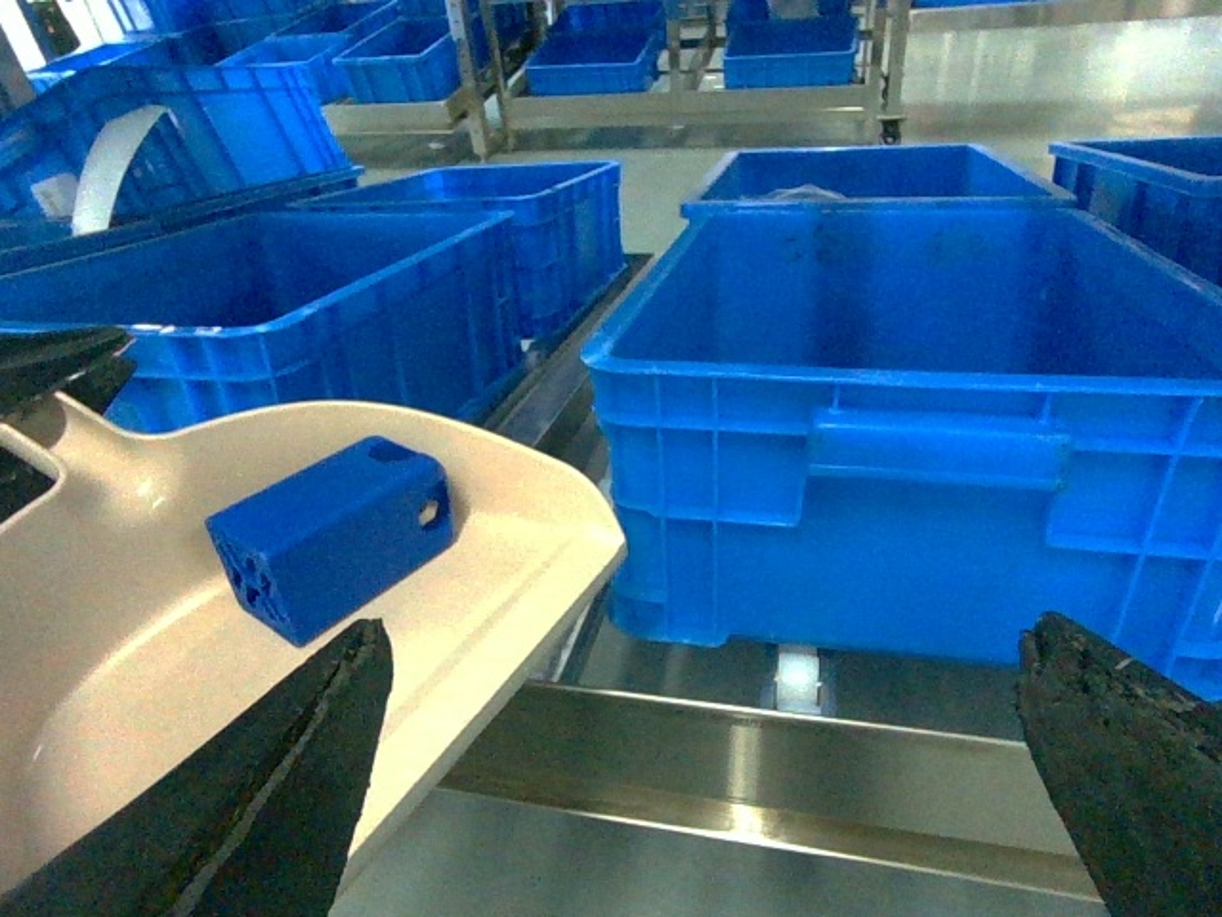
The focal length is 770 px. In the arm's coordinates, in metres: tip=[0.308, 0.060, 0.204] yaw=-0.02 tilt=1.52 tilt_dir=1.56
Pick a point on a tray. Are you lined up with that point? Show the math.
Tray: pixel (134, 629)
Going straight down, the gripper lands: below the image
Error right in the image ~ -0.211 m
Error up in the image ~ 0.138 m
Image right, in the arm's axes = (cos(yaw), sin(yaw)) = (cos(-0.02), sin(-0.02)) = (1.000, -0.020)
Image up, in the arm's axes = (-sin(yaw), cos(yaw)) = (0.020, 1.000)
Move = error right * image right + error up * image up = -0.211 * (1.000, -0.020) + 0.138 * (0.020, 1.000) = (-0.208, 0.142) m
Target = tip + move = (0.308, 0.060) + (-0.208, 0.142) = (0.100, 0.202) m
Distance to move = sqrt((-0.208)**2 + 0.142**2) = 0.252 m
Lined up (within 0.02 m)? 0.252 >= 0.02, so no
